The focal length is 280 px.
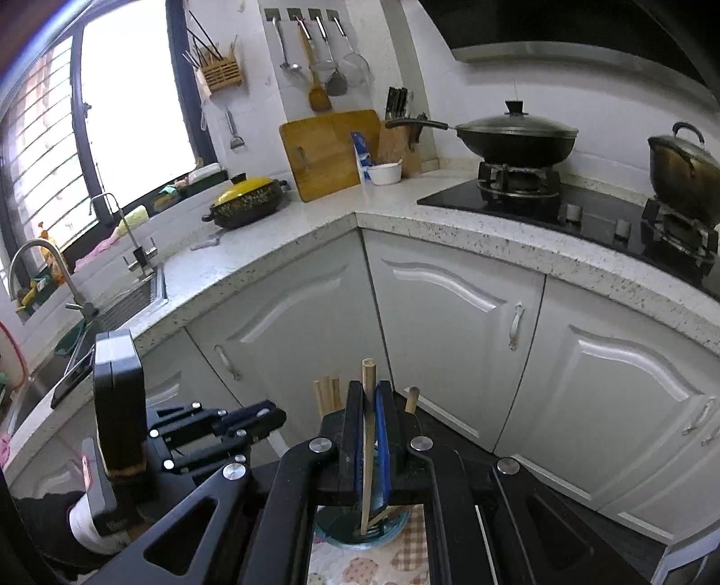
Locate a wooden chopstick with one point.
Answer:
[367, 450]

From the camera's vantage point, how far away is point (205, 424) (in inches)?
7.49

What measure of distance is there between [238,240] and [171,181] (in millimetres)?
557

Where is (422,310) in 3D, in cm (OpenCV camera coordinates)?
(14.6, -2.2, 66.7)

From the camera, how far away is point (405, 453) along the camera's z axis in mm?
76

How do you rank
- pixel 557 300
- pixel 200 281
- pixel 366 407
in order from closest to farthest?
pixel 366 407 → pixel 557 300 → pixel 200 281

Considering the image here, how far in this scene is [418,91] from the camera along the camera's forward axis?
0.757m

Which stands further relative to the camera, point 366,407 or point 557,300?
point 557,300

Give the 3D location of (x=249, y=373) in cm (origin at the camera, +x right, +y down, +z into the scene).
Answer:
(-26.8, 12.7, 60.8)

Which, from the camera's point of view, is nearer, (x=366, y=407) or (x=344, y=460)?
(x=344, y=460)

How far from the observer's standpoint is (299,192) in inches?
31.73

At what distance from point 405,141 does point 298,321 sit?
0.666m

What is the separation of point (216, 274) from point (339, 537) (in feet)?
1.636

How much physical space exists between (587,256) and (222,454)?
0.475 m

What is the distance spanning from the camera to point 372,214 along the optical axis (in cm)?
57.4

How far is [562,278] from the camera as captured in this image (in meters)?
0.325

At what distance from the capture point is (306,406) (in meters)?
0.781

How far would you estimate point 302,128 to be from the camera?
0.711m

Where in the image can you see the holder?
(360, 536)
